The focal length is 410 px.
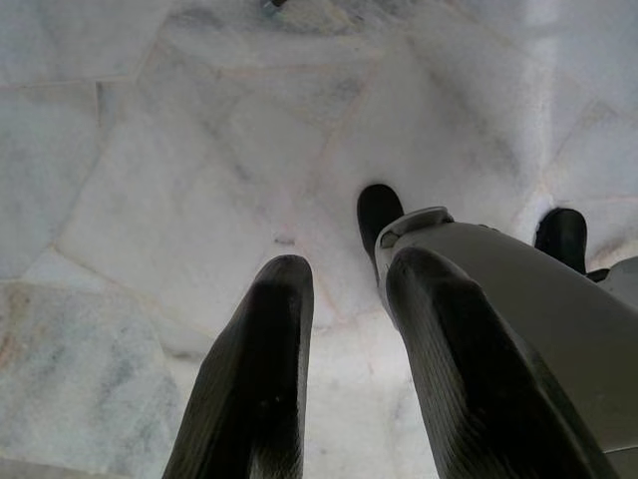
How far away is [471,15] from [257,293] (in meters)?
0.68

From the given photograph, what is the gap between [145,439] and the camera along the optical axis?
2.344 feet

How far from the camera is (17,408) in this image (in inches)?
28.53

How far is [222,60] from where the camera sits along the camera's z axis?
0.64 m

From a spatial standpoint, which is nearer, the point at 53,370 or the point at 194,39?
the point at 194,39

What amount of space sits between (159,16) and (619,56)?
0.72 m

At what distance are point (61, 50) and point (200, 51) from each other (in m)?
0.23

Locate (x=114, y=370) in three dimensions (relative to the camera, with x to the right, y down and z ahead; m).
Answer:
(-0.365, 0.233, 0.705)

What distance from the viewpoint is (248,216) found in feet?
2.16

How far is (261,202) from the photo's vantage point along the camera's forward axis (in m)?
0.66

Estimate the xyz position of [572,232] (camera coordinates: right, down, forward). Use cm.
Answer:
(39.5, -0.9, 63.3)

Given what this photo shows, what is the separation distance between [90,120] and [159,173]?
0.14m

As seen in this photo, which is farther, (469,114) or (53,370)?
(53,370)

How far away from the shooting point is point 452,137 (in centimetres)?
63.2

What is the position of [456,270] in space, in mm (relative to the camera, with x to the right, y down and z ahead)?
(27, 7, 83)

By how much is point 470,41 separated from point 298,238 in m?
0.40

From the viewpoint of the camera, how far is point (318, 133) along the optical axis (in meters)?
0.64

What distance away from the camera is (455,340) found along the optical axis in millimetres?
65

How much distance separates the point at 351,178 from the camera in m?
0.64

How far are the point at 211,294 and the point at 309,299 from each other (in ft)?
2.04
